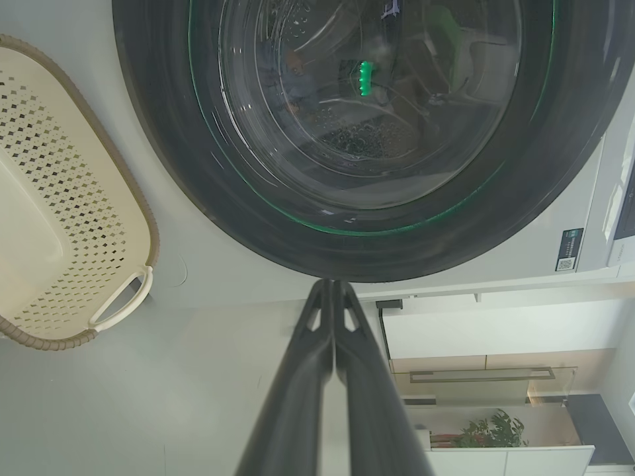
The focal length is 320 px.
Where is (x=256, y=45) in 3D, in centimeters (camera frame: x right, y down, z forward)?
(-6.0, -19.3, 33.1)

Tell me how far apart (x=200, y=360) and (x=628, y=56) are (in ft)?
2.940

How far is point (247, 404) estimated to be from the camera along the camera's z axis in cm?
105.2

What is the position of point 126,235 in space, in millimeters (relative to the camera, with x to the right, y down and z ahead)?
(-239, -3, 410)

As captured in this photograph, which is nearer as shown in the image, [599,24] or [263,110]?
[599,24]

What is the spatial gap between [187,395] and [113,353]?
270mm

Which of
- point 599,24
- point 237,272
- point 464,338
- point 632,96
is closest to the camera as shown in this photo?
point 599,24

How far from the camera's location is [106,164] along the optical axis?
379 mm

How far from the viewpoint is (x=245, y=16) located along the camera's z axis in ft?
1.036

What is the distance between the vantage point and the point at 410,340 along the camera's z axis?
3265mm

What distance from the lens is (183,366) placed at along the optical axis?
0.731 m

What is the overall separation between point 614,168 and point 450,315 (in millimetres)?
2900

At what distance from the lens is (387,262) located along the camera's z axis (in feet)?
1.240

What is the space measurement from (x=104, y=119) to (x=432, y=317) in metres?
3.098

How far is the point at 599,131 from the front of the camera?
0.894 ft

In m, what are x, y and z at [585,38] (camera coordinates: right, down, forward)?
(0.216, -0.161, 0.248)

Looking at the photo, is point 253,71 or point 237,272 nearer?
point 253,71

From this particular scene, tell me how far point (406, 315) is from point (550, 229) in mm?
2837

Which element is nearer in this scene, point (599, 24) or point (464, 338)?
point (599, 24)

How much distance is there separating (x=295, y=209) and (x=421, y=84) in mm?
187

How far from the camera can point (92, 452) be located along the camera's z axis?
485 mm

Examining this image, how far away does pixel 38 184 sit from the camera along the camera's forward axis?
0.389m

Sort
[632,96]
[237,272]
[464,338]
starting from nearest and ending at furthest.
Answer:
1. [632,96]
2. [237,272]
3. [464,338]
